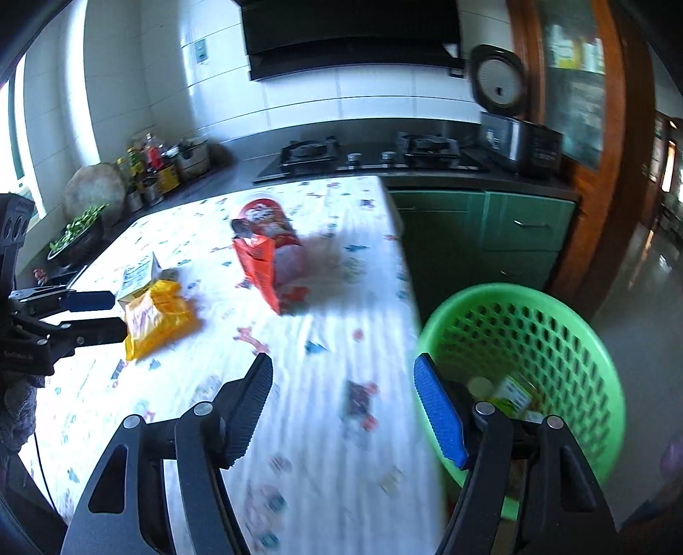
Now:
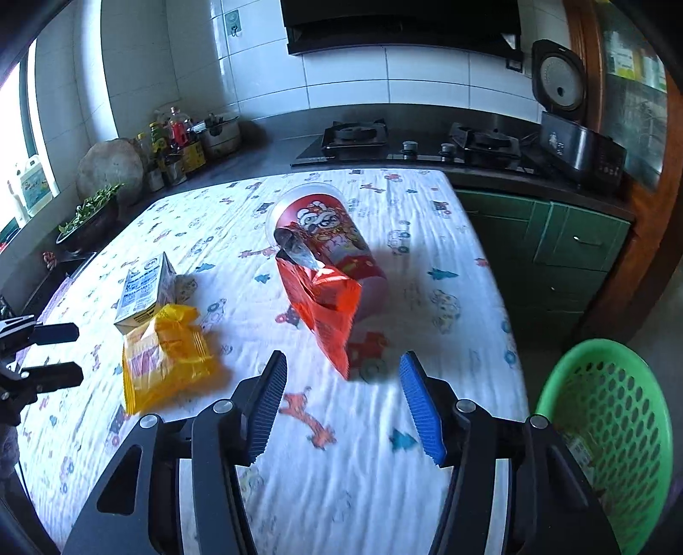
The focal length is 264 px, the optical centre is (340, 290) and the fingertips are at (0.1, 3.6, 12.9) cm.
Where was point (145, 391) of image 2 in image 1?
[142, 339]
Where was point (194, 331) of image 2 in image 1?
[178, 298]
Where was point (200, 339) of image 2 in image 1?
[182, 303]
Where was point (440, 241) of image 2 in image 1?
[359, 227]
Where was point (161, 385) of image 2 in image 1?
[154, 333]
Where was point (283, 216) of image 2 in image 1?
[238, 216]
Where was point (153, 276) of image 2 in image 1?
[145, 267]
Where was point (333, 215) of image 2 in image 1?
[270, 211]
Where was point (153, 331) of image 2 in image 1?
[148, 298]
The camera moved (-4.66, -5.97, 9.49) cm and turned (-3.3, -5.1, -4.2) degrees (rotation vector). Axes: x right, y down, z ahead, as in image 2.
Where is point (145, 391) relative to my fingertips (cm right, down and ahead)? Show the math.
Match in image 1: (142, 339)
Lens distortion: too large to triangulate
Depth by eye: about 16.6 cm
Right of the camera: about -16.5 cm
Down from the camera: about 8.5 cm
From the fingertips = (right, down, depth) - fingertips = (-16.5, 8.5, 16.6) - (0.1, 3.6, 12.9) = (-16.6, 4.9, 3.7) cm
Would the fingertips close on that exact spot? no
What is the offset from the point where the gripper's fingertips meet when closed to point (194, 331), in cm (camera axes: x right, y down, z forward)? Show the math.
Match in image 1: (178, 298)
Lens distortion: too large to triangulate
Depth by eye: about 21.4 cm
Right of the camera: about -13.4 cm
Down from the camera: about 3.8 cm
From the fingertips = (right, down, depth) - fingertips = (-13.4, 3.8, 21.4) - (0.1, 3.6, 12.9) = (-13.5, 0.2, 8.5) cm
Would the fingertips close on that exact spot? no
